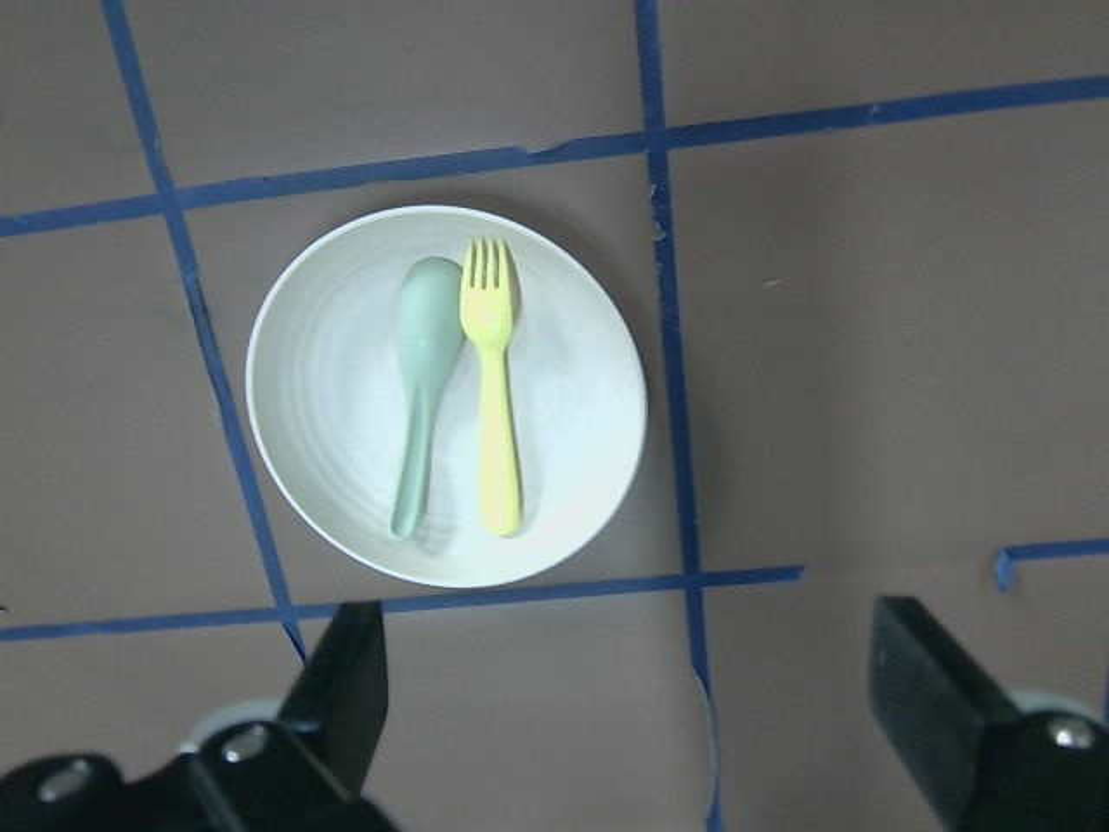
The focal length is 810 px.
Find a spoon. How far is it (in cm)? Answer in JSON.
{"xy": [428, 330], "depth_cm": 39.6}
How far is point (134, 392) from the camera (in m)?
0.432
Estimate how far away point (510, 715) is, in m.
0.495
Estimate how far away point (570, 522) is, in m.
0.429
